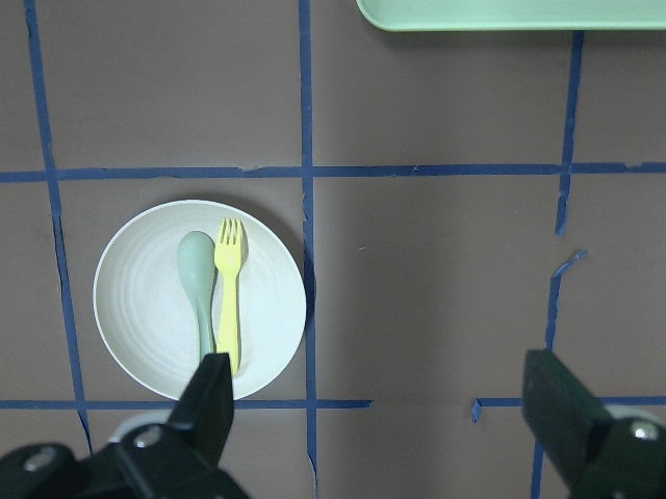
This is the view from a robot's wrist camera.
end effector tip to the plate near (144, 316) distance:
38.0 cm
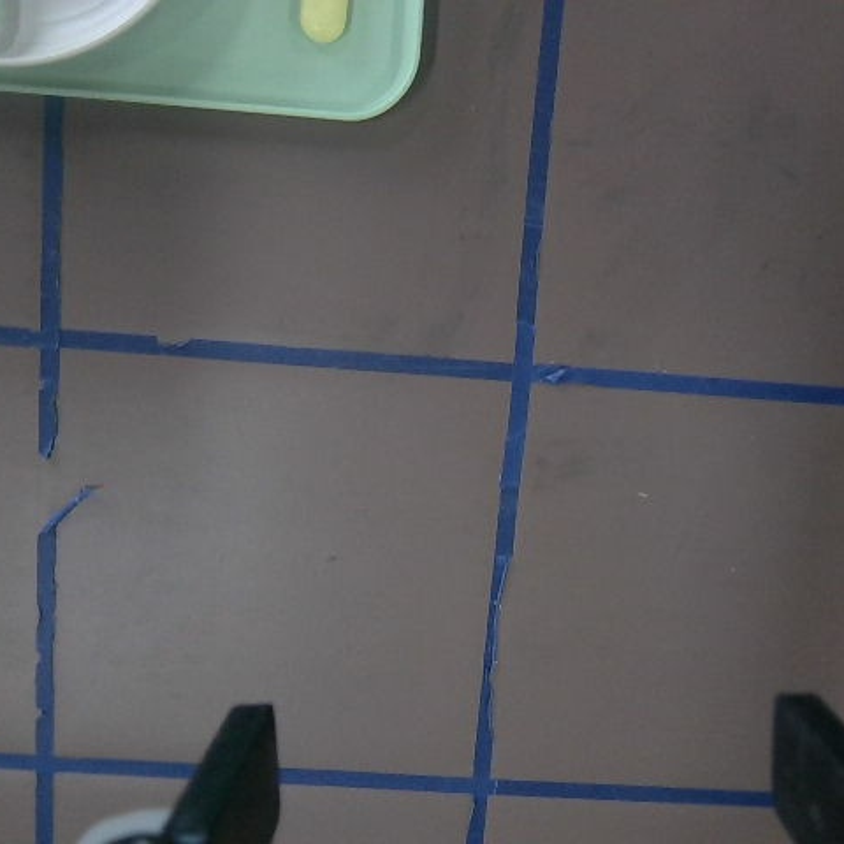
end effector tip to the plate near (4, 34) distance:
41.2 cm
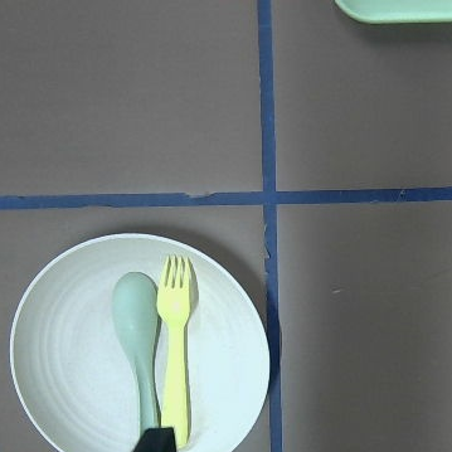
end effector tip to the plate near (71, 372) distance:
37.4 cm
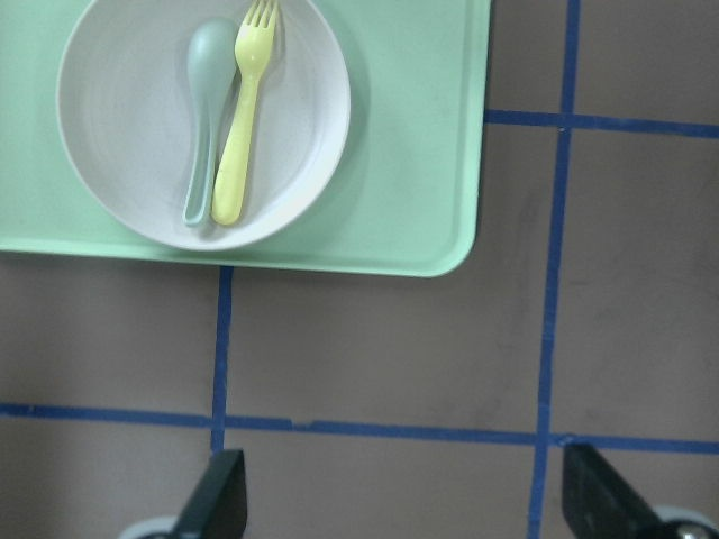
end effector tip to the fork near (253, 45) distance:
30.6 cm
